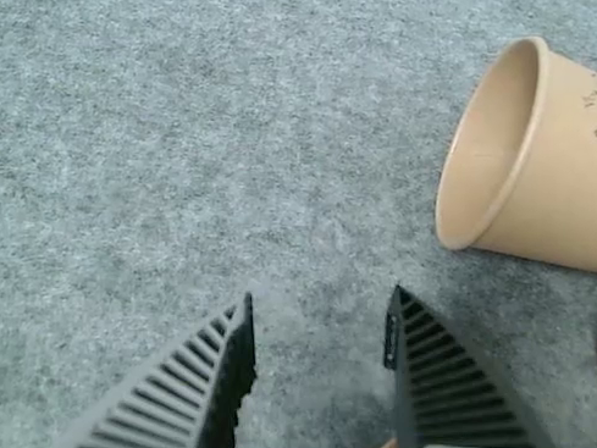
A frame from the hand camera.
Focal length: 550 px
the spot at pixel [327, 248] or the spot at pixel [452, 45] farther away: spot at pixel [452, 45]
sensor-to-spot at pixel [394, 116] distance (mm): 212
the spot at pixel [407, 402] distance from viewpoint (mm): 96
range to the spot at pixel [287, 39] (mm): 227
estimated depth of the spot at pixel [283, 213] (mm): 191
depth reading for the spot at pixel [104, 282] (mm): 178
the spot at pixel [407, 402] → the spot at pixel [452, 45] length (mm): 179
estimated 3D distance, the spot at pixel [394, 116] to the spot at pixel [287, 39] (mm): 56
